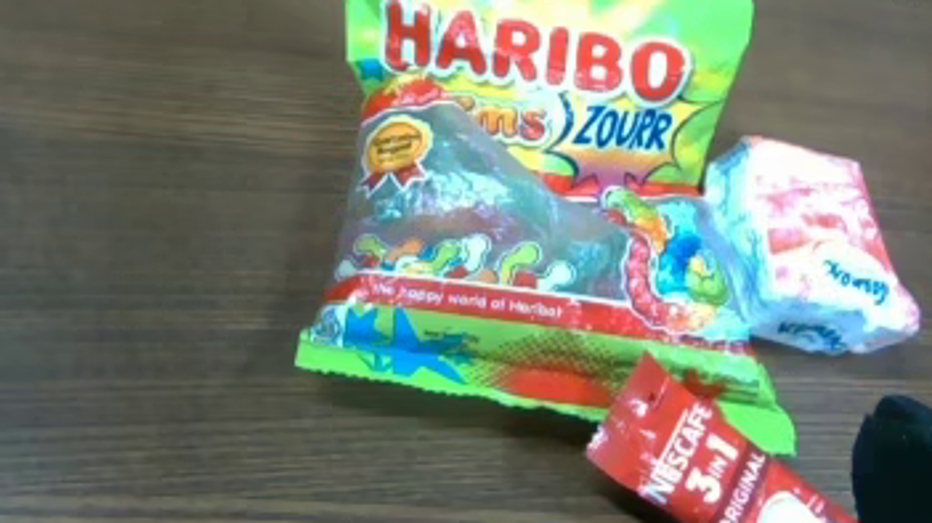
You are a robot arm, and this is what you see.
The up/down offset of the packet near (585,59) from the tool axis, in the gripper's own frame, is 3.0 cm down.
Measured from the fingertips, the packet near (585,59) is 21.2 cm away.
